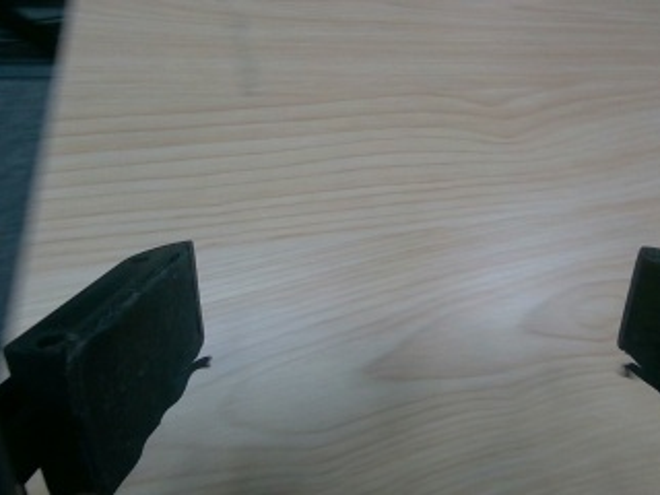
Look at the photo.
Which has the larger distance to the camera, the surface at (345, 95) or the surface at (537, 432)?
The surface at (345, 95)
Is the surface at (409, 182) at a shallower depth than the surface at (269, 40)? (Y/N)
Y
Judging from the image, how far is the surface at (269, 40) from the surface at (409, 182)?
0.123 m
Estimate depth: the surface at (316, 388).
0.130 m
